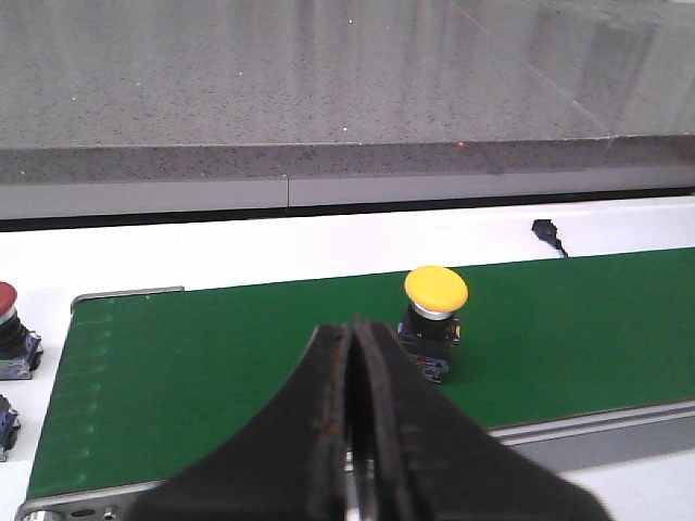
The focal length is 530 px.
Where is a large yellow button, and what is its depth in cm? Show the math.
Location: (436, 288)
Edge pixels: (405, 281), (467, 296)
Apparent size = √((467 − 405)² + (296 − 281)²) = 64 px
Real size ≈ 3.8 cm
Distance = focal length × real size ÷ apparent size = 530 × 3.8 ÷ 64 = 31.5 cm
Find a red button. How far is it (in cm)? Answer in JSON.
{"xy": [8, 293], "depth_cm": 38.3}
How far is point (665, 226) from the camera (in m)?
0.644
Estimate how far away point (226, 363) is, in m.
0.355
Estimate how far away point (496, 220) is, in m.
0.627
